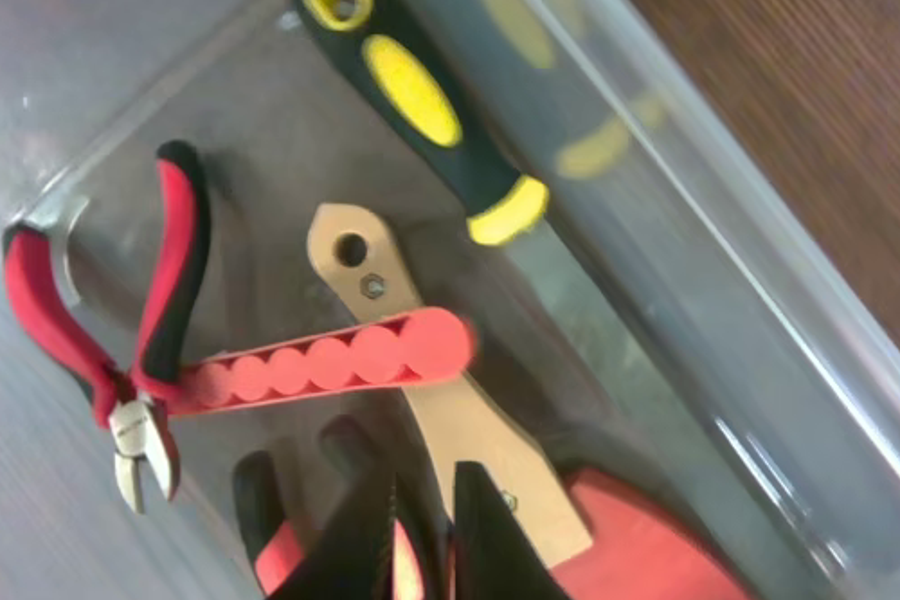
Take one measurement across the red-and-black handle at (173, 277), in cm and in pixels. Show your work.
Actual span ≈ 8.4 cm
Opposite edges: (160, 399), (189, 144)
Apparent span = √((189 - 160)² + (399 - 144)²) = 257 px
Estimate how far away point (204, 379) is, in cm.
17.3
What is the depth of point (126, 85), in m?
0.203
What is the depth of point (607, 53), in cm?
18.7
